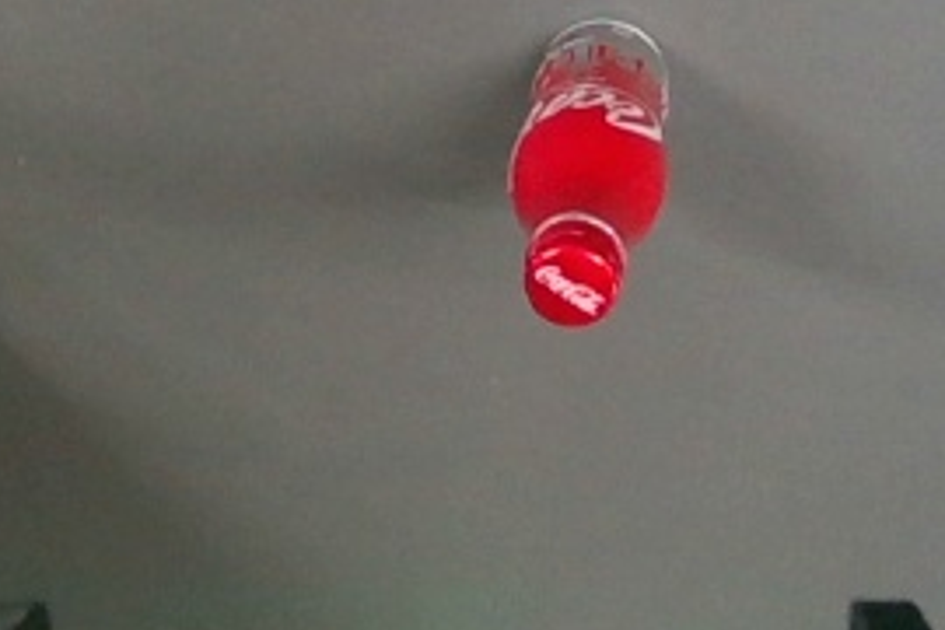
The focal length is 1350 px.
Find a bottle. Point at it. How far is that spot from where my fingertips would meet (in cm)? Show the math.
Where the fingertips would meet: at (436, 629), depth: about 15.5 cm
Bottle: at (586, 155), depth: about 41.0 cm
Ahead = object depth - fingertip depth = 41.0 - 15.5 = 25.5 cm
Right of the fingertips: about 2.9 cm
Down from the fingertips: about -5.6 cm
Straight-line distance = sqrt(ahead^2 + right^2 + down^2) = sqrt(25.5^2 + 2.9^2 + (-5.6)^2) = 26.3 cm
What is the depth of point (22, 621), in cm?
13.2
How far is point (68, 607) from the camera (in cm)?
67.3
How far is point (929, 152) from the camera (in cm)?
54.3
